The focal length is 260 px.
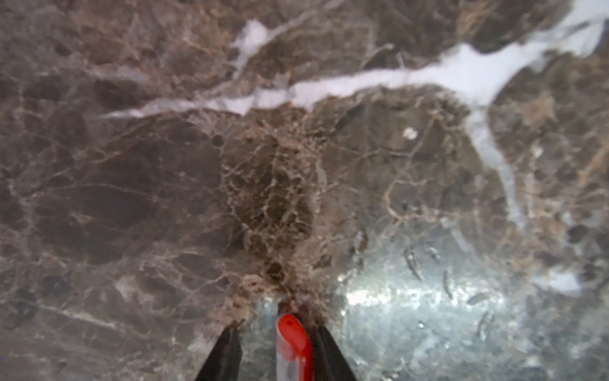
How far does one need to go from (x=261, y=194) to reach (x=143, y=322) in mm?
66

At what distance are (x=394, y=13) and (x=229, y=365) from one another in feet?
0.32

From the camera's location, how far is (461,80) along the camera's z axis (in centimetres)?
7.4

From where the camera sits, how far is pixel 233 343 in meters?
0.08

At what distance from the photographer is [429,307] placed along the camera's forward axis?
95 mm

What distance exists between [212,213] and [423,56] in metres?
0.07

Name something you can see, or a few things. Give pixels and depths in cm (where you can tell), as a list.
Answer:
- brown marble tabletop (111, 162): 7.4 cm
- red-and-clear plastic pen cap (294, 340)

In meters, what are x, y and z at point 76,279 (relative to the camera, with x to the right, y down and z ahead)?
(-0.083, 0.030, 0.086)

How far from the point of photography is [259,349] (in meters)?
0.10

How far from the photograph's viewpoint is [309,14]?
0.219ft

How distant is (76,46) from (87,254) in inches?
2.44

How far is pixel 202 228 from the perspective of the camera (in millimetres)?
82

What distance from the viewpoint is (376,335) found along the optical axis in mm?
97

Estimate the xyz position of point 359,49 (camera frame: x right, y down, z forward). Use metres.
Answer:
(0.013, -0.034, 0.070)

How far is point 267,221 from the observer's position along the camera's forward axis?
0.271 ft
